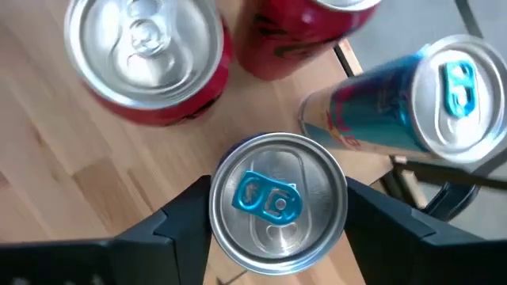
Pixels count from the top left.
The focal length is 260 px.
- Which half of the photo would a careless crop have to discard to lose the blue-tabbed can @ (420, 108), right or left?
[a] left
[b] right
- [b]
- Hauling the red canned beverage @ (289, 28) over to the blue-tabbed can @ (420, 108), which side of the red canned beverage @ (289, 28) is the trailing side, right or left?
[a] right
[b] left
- [b]
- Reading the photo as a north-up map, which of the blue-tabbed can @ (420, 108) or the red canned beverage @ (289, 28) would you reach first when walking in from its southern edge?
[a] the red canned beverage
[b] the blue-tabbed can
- [b]
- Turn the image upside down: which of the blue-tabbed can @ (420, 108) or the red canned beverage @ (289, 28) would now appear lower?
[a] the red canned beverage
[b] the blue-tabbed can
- [a]
